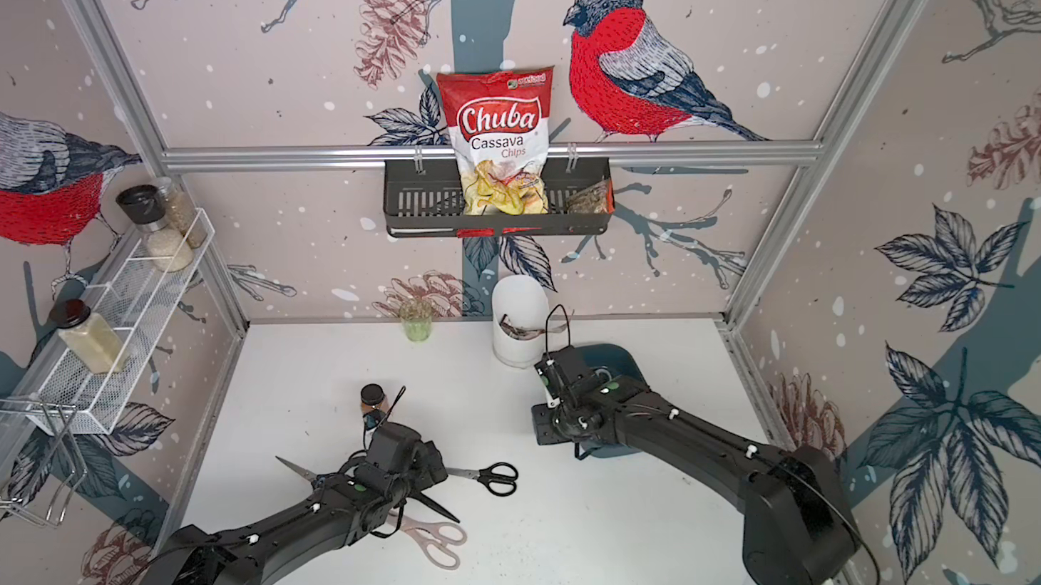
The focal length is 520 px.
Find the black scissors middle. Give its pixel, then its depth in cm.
(500, 477), 96.5 cm
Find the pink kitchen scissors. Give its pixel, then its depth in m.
(436, 540), 0.894 m
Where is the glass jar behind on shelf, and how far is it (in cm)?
(192, 229), 88.0 cm
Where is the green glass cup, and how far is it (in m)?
(416, 330), 1.147 m
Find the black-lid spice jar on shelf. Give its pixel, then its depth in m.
(167, 249), 0.840 m
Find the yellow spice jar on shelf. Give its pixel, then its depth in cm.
(93, 339), 67.5 cm
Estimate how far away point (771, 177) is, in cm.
102.7
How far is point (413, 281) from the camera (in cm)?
121.0
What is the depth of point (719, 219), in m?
1.11
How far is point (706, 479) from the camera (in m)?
0.54
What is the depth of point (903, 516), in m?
0.81
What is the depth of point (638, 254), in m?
1.18
